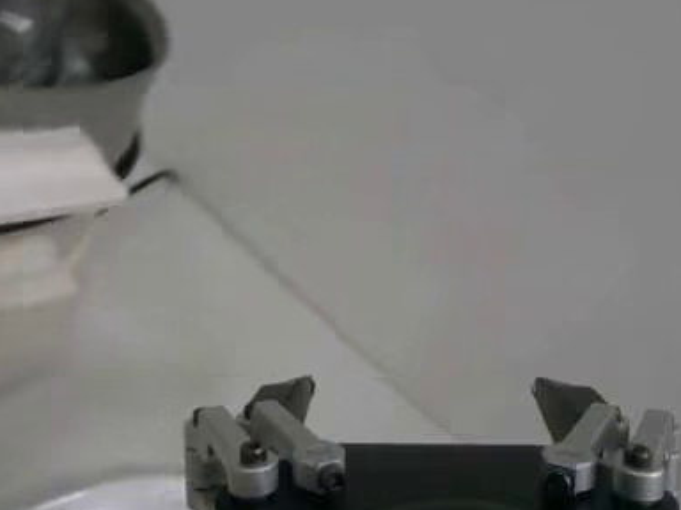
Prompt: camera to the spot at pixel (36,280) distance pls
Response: 27.7cm

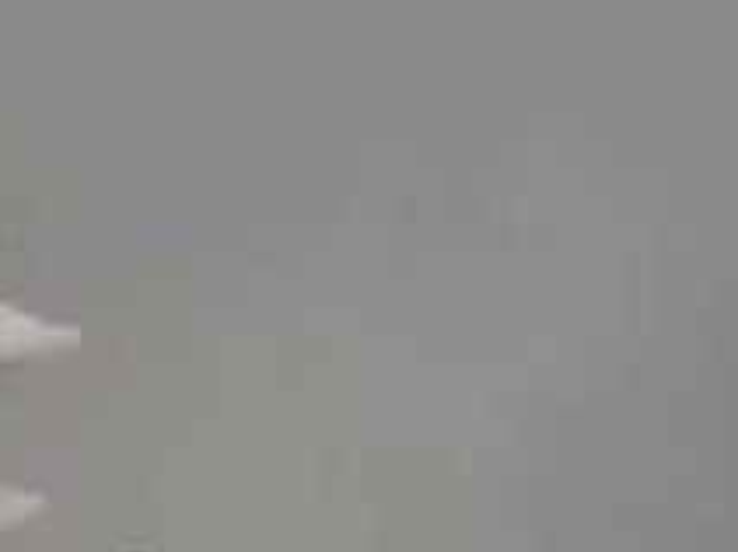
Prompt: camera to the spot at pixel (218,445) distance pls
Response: 68.2cm

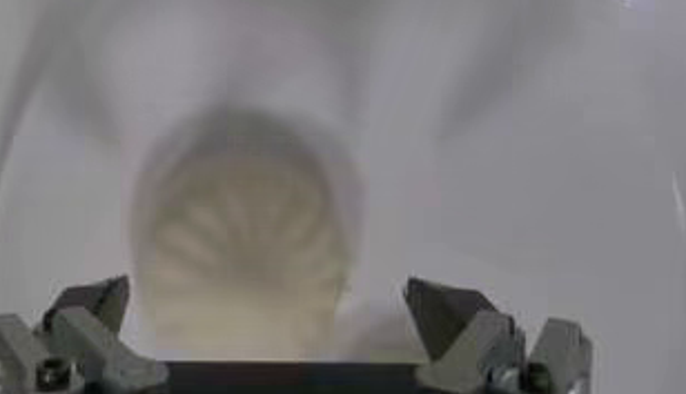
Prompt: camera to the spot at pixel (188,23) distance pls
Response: 25.7cm

